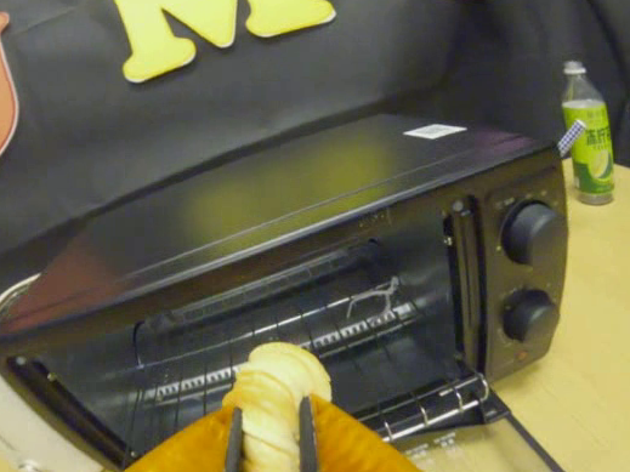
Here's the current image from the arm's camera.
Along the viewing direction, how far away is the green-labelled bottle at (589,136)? 38.2 cm, roughly.
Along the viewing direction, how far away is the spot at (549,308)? 19.4 cm, roughly.
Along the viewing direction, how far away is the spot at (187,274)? 14.8 cm, roughly.
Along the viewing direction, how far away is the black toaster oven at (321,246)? 15.5 cm, roughly.
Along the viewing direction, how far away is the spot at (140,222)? 25.2 cm, roughly.
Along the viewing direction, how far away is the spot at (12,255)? 50.3 cm, roughly.
